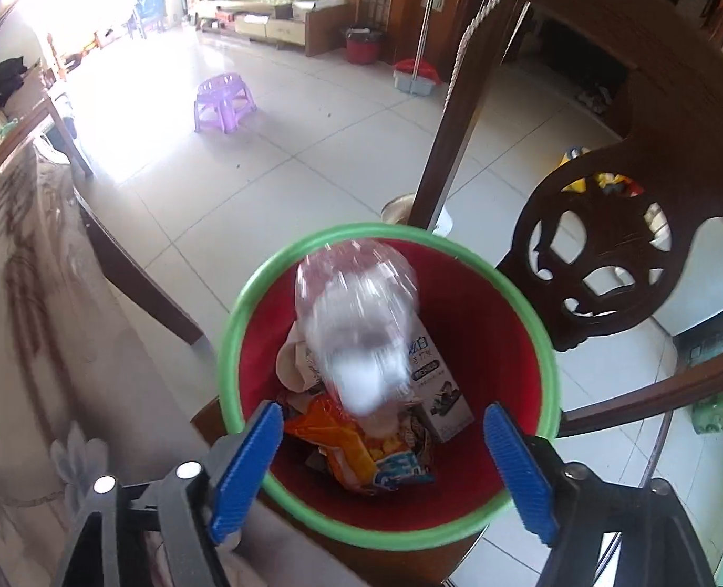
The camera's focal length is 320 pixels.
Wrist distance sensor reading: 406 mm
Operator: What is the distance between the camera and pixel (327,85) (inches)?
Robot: approximately 59.8 inches
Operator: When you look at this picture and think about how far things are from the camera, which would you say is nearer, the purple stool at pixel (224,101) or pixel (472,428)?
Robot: pixel (472,428)
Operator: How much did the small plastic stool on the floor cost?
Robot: Can't tell from the photo.
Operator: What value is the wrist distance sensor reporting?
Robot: The wrist distance sensor reports 406 mm.
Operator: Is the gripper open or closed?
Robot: The gripper is open, with a wide gap between its two blue-tipped fingers.
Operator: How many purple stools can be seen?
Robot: There is one purple stool.
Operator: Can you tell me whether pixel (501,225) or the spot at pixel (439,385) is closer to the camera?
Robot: the spot at pixel (439,385)
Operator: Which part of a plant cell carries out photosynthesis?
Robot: The chloroplast.
